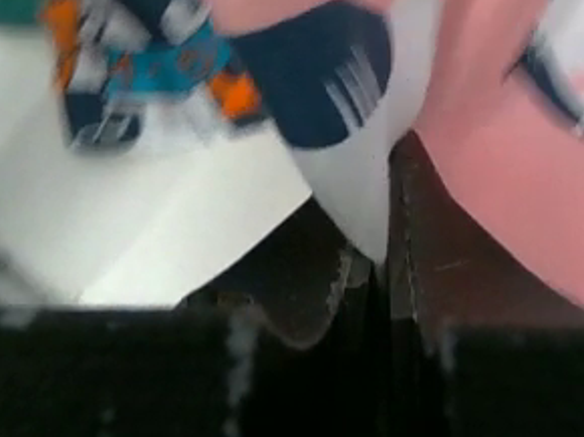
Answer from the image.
How far does the surface at column 7, row 51 lie from the point of view of this shot? Measure in cm. Format: JSON
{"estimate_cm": 48.7}

Give me the depth of the surface at column 83, row 148. Measure in cm. Format: JSON
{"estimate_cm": 44.4}

Is the surface at column 111, row 238 nearer than 80 cm to the camera or not? Format: JSON
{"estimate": true}

